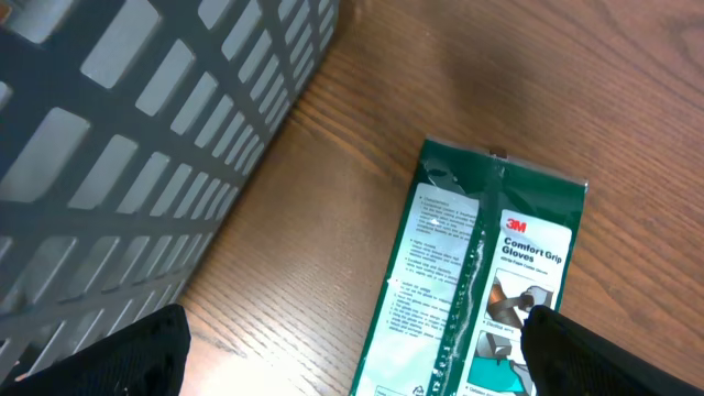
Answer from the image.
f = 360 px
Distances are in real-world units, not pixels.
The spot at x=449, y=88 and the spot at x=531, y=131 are 80mm apart.
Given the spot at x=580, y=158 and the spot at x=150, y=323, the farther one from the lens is the spot at x=580, y=158.
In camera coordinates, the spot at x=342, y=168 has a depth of 303mm.
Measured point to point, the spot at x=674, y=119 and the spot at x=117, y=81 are 401mm apart.
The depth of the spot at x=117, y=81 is 99mm.
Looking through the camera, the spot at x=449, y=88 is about 312mm away.
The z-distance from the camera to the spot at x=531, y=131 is 305mm.
